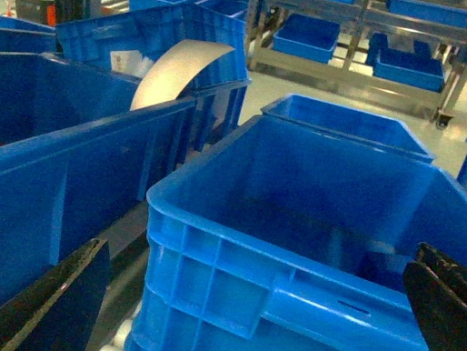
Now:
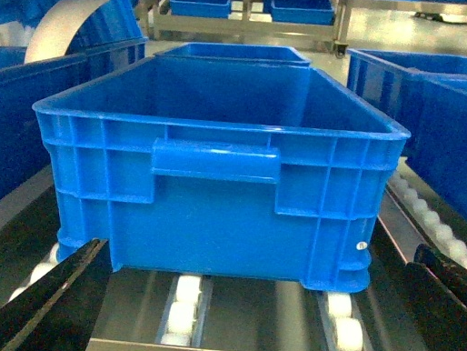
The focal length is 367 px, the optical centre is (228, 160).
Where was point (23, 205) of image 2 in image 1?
hidden
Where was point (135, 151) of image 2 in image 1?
[249, 281]
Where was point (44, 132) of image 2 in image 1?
[151, 226]
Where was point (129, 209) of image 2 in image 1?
[219, 332]
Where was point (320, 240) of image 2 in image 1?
out of view
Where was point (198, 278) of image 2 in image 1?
out of view
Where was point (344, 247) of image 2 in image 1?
out of view
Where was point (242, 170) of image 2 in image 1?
[376, 349]
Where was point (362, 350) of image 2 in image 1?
out of view
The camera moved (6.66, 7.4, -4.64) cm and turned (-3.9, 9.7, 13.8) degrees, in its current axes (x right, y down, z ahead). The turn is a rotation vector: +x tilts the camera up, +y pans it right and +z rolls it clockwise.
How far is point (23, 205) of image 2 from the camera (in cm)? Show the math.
Match in image 1: hidden, so can't triangulate
Depth by eye ≈ 44.9 cm
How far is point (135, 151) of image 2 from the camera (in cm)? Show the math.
Match in image 1: (249, 281)
Lens distortion: small
Corrected for the turn = (249, 281) rotated by (3.9, -9.7, -13.8) degrees = (212, 253)
Disparity in y = 253 - 151 = 102 px
Pixels from centre = 253 - 160 = 93 px
Depth = (focal length · move down - pixels from centre · move ahead) / disparity = (367 · 7.4 - 93 · (-4.64)) / 102 = (2715.8 - (-431.52)) / 102 = 3147.32 / 102 = 30.9 cm
